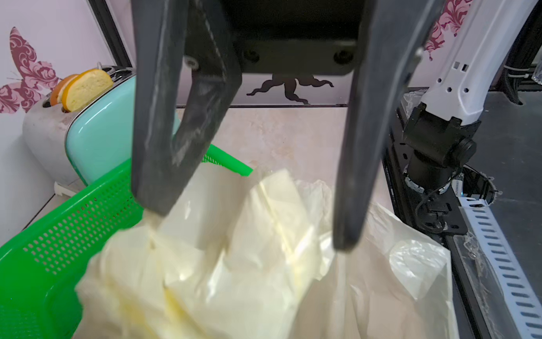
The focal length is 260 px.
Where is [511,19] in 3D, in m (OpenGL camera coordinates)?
(0.264, 0.157, -0.304)

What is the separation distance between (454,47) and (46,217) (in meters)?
0.629

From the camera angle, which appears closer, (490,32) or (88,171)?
(490,32)

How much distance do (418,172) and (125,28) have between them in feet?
2.647

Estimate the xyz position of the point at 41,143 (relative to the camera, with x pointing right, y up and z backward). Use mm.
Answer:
(-415, 44, -437)

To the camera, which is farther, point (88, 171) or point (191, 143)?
point (88, 171)

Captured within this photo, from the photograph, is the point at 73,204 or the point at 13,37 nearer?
the point at 73,204

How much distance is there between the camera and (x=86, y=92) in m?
0.447

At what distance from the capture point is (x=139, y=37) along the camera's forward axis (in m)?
0.065

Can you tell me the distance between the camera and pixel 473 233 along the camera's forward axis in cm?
44.3

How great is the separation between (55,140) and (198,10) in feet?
1.585

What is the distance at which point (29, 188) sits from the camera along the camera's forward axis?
539 mm

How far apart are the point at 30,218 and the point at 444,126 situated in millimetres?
804

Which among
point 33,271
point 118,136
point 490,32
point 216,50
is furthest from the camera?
point 118,136

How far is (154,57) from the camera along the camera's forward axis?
0.064 metres

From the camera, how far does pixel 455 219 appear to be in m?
0.450

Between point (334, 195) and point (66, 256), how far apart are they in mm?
519

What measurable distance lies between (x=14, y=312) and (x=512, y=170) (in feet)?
2.710

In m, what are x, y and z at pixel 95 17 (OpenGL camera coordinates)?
(-0.495, 0.401, -0.668)

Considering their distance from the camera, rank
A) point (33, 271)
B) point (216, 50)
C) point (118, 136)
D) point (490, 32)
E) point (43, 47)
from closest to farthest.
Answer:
point (216, 50) < point (490, 32) < point (33, 271) < point (118, 136) < point (43, 47)

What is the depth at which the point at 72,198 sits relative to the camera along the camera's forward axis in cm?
41.0

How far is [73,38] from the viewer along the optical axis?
61.1 centimetres

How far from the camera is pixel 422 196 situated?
0.478 metres
